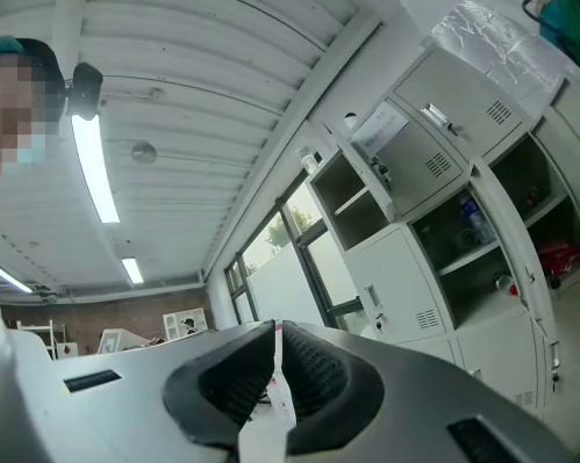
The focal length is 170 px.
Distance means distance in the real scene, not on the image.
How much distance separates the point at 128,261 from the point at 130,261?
3.7 centimetres

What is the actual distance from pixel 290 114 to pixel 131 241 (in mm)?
2980

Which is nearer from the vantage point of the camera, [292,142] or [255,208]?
[292,142]

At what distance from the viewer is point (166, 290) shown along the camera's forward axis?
3.794 meters

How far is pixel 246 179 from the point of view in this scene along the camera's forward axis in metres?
2.187

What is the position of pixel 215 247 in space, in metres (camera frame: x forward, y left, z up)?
(3.343, 1.490, -0.321)

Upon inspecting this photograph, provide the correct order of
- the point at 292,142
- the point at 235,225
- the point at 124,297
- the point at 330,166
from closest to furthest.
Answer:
the point at 330,166, the point at 292,142, the point at 235,225, the point at 124,297

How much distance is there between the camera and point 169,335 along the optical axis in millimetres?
3214

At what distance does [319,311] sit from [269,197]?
4.969 ft

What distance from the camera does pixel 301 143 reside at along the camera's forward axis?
5.343ft

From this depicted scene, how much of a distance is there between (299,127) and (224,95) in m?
0.733

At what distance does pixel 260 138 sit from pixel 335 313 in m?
2.040

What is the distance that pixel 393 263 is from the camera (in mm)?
618

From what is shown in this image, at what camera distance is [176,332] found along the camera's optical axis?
3339 millimetres

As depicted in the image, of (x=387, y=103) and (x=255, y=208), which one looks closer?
(x=387, y=103)

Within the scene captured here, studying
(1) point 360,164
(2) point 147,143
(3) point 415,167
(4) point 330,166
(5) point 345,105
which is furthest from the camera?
(5) point 345,105

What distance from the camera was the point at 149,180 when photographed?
1.585 meters

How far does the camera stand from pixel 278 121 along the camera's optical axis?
1.645 m

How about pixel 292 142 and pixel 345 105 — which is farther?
pixel 292 142

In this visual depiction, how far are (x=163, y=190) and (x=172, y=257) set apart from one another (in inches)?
78.46

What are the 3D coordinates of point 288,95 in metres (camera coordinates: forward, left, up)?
(1.436, -0.004, 1.277)

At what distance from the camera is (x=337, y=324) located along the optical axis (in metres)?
1.783

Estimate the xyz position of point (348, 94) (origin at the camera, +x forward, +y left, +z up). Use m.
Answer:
(1.193, -0.474, 1.097)
